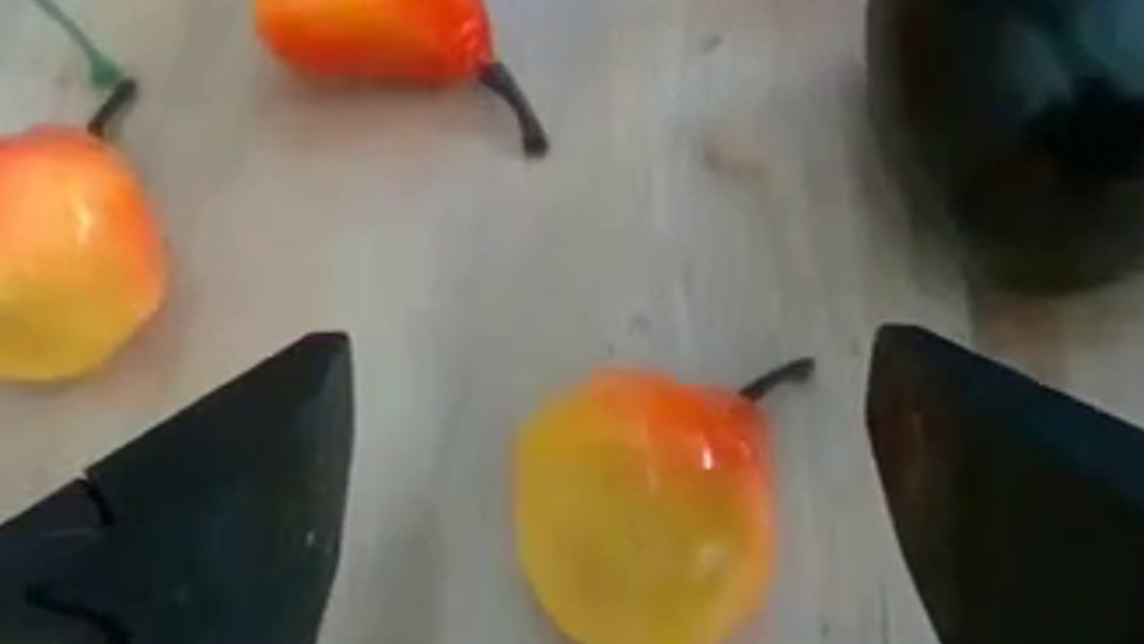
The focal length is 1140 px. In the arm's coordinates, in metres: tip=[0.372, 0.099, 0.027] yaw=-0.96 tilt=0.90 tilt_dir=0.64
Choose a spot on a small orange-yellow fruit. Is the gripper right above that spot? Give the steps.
Small orange-yellow fruit: pixel (641, 516)
Where the gripper would land: (633, 433)
Gap right in the picture ≈ 0.001 m
Gap up in the picture ≈ -0.008 m
Picture right, in the arm's axes = (cos(yaw), sin(yaw)) = (cos(-0.96), sin(-0.96)) = (0.574, -0.819)
Picture up, in the arm's axes = (-sin(yaw), cos(yaw)) = (0.819, 0.574)
Move = gap right * picture right + gap up * picture up = 0.001 * (0.574, -0.819) + (-0.008) * (0.819, 0.574) = (-0.006, -0.005) m
Goal = tip + move = (0.372, 0.099) + (-0.006, -0.005) = (0.366, 0.094) m
Distance to move = sqrt((-0.006)^2 + (-0.005)^2) = 0.008 m
Lined up (within 0.02 m)? 0.008 < 0.02, so yes
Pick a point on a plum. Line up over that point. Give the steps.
Plum: pixel (1121, 47)
Where the gripper would land: (633, 433)
Gap right in the picture ≈ 0.054 m
Gap up in the picture ≈ 0.038 m
Picture right, in the arm's axes = (cos(yaw), sin(yaw)) = (cos(-0.96), sin(-0.96)) = (0.574, -0.819)
Picture up, in the arm's axes = (-sin(yaw), cos(yaw)) = (0.819, 0.574)
Move = gap right * picture right + gap up * picture up = 0.054 * (0.574, -0.819) + 0.038 * (0.819, 0.574) = (0.062, -0.022) m
Goal = tip + move = (0.372, 0.099) + (0.062, -0.022) = (0.434, 0.077) m
Distance to move = sqrt(0.062^2 + (-0.022)^2) = 0.066 m
Lined up already (within 0.02 m)? 0.066 >= 0.02, so no
